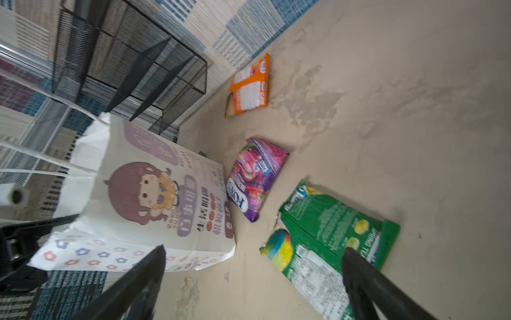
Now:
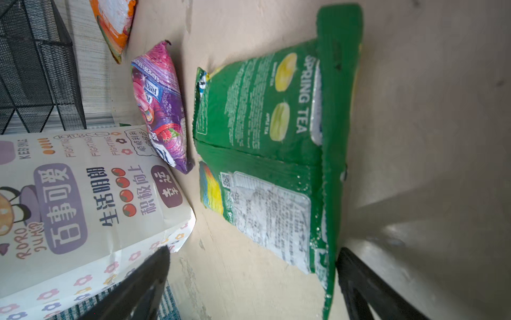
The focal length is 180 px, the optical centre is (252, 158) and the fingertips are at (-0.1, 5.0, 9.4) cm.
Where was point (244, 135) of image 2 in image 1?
[329, 238]
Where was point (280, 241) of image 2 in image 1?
[326, 302]
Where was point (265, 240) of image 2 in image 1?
[314, 297]
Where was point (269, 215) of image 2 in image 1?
[323, 285]
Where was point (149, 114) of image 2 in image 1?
[249, 175]
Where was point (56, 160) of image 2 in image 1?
[192, 174]
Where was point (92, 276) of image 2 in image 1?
[174, 258]
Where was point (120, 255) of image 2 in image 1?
[192, 253]
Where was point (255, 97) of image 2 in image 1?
[341, 225]
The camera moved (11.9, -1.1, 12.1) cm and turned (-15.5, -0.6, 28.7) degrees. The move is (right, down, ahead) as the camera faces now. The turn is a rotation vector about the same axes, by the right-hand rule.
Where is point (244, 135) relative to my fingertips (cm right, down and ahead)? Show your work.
Same point in image 1: (329, 238)
Lens distortion: small
Without the rotation = (329, 238) rotated by (15.5, 0.6, -28.7) degrees = (343, 143)
Shift in x = 343 - 244 = 99 px
Pixels from centre = 343 - 252 = 91 px
Depth = (focal length * move right - pixels from centre * move ahead) / shift = (180 * 11.9 - 91 * 12.1) / 99 = (2142 - 1101.1) / 99 = 1040.9 / 99 = 10.5 cm
Right of the camera = (x - centre x) * depth / focal length = (244 - 252) * 10.5 / 180 = -0.5 cm
Down from the camera = (y - centre y) * depth / focal length = (135 - 158) * 10.5 / 180 = -1.3 cm
From the fingertips = (right, down, depth) - fingertips = (-0.5, -1.3, 10.5) - (-0.1, 5.0, 9.4) = (-0.4, -6.3, 1.1) cm
Between the fingers? no
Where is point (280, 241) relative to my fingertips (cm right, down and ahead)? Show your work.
Same point in image 1: (326, 302)
Lens distortion: small
Without the rotation = (326, 302) rotated by (15.5, 0.6, -28.7) degrees = (361, 193)
Shift in x = 361 - 280 = 81 px
Pixels from centre = 361 - 252 = 109 px
Depth = (focal length * move right - pixels from centre * move ahead) / shift = (180 * 11.9 - 109 * 12.1) / 81 = (2142 - 1318.9) / 81 = 823.1 / 81 = 10.2 cm
Right of the camera ~ 1.6 cm
Down from the camera ~ 4.4 cm
From the fingertips = (right, down, depth) - fingertips = (1.6, 4.4, 10.2) - (-0.1, 5.0, 9.4) = (1.7, -0.6, 0.8) cm
Between the fingers? maybe
